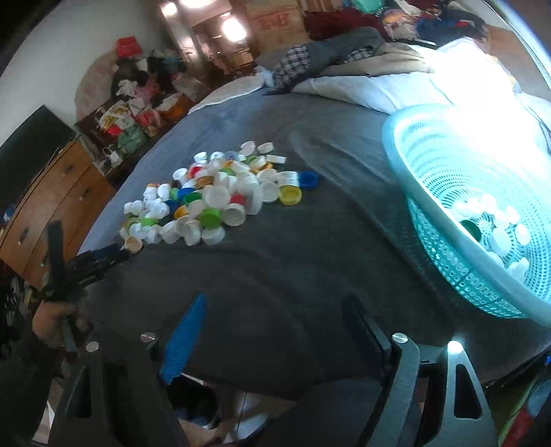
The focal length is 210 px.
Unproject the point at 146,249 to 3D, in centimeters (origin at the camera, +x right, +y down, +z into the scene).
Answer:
(-22.4, 2.2, 33.0)

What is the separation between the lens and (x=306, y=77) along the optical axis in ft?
2.083

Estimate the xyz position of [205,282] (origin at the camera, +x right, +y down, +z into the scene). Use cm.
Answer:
(-8.4, 5.8, 25.6)

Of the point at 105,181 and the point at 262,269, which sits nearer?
the point at 262,269

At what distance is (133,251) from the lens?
1.094 feet

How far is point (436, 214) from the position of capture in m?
0.116

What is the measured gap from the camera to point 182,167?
496 mm

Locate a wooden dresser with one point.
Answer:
(52,199)

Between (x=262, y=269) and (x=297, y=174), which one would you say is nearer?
(x=262, y=269)

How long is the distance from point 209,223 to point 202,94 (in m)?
2.143

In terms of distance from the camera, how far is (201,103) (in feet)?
3.089

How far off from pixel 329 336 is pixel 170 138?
85.2 cm

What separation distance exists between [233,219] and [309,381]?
0.730ft

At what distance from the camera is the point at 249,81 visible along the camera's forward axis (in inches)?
38.27

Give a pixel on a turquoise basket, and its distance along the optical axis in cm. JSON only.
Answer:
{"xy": [448, 213], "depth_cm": 11.2}

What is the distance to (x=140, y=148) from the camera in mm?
1265

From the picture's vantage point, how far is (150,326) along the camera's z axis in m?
0.235

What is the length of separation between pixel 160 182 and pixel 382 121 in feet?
1.910

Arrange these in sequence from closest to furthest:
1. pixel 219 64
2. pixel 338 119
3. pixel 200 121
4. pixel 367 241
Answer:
pixel 367 241
pixel 338 119
pixel 200 121
pixel 219 64
